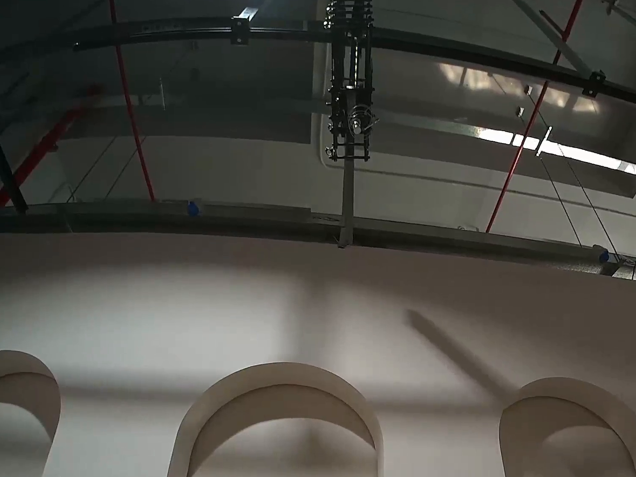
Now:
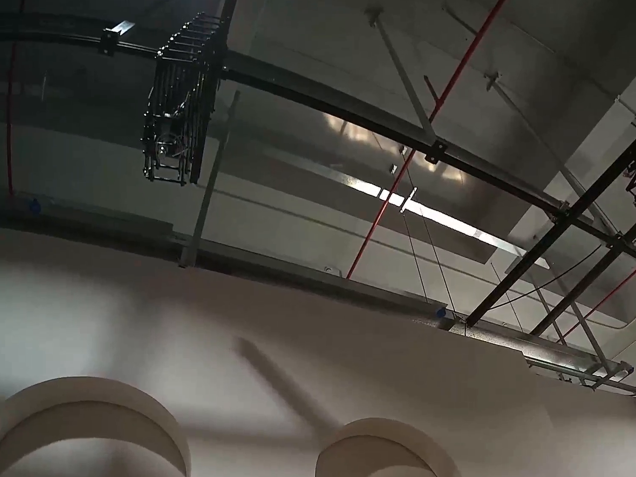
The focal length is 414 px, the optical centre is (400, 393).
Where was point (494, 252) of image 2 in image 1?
out of view
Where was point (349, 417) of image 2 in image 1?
[525, 379]
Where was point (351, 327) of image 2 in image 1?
[512, 285]
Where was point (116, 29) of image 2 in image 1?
[244, 16]
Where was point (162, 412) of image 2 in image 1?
[348, 390]
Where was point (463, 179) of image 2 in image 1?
[598, 110]
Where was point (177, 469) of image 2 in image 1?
[367, 443]
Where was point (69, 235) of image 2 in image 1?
[230, 232]
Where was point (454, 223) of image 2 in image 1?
[597, 158]
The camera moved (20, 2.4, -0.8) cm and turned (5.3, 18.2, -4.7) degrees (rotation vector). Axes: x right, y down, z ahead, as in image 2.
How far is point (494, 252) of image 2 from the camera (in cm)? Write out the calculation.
In image 1: out of view, so can't triangulate
Estimated depth ≈ 490.7 cm
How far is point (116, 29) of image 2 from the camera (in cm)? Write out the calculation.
In image 1: (244, 16)
Lens distortion: too large to triangulate
Estimated depth ≈ 115.0 cm
